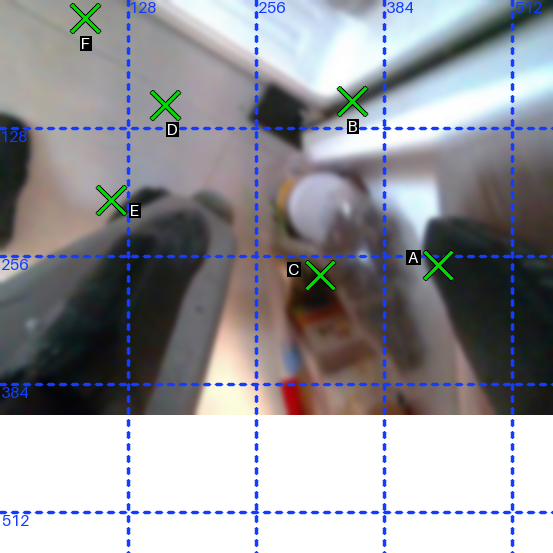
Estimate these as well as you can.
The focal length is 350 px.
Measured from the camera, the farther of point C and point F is point F.
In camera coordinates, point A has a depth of 3.8 in.
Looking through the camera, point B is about 16.1 in away.
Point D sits 20.9 in from the camera.
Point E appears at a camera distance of 20.9 in.
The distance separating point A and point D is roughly 20.1 in.
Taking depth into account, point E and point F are 10.3 in apart.
